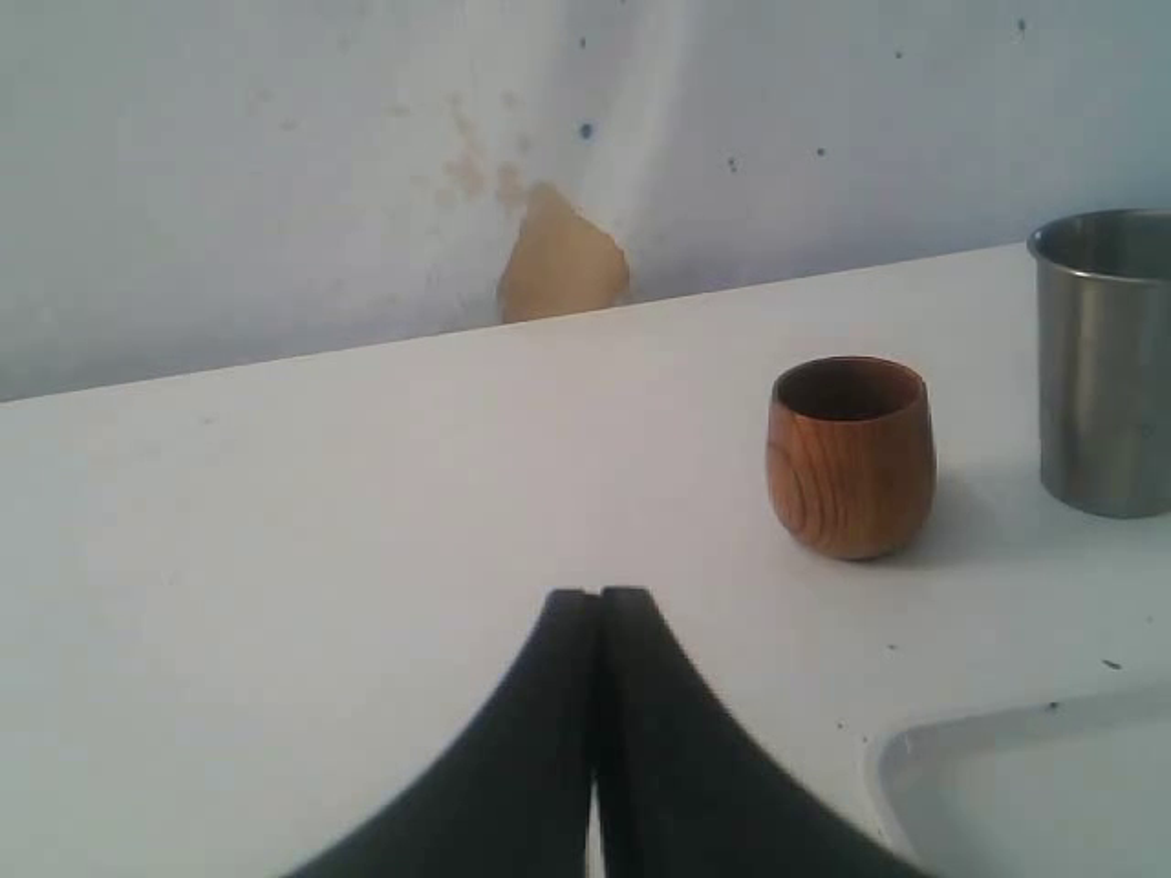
1. Trimming the picture from its right side, which would disappear sooner: the steel tumbler or the brown wooden cup?
The steel tumbler.
2. If the image is given a quarter turn counterclockwise, would the brown wooden cup end up above or below the steel tumbler?
Below.
